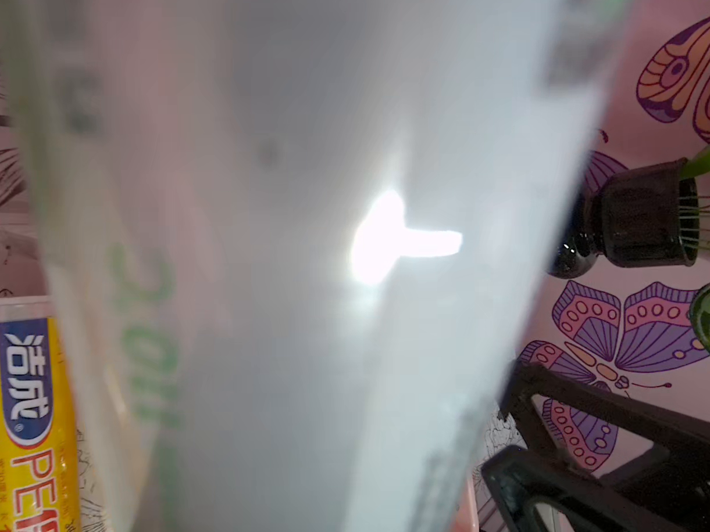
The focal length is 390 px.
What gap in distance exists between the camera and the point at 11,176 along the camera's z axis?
17.3cm

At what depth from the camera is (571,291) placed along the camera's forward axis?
1.935 feet

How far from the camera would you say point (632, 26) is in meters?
0.512

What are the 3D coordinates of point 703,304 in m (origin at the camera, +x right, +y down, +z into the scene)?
(0.260, 0.030, 0.363)

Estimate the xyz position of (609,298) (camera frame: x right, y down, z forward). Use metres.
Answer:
(0.307, 0.041, 0.565)

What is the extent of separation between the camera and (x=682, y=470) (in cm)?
16.3

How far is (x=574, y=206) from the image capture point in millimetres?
457

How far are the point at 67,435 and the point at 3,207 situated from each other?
115 mm

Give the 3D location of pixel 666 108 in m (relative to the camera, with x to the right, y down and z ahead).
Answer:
(0.323, -0.156, 0.511)

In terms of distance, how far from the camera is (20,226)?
0.175 meters

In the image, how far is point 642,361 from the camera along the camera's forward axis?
55.6cm

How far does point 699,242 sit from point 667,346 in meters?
0.159

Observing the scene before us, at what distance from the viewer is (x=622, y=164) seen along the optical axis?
542mm

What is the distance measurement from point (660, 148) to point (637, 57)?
9.8 cm

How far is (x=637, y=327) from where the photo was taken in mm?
554
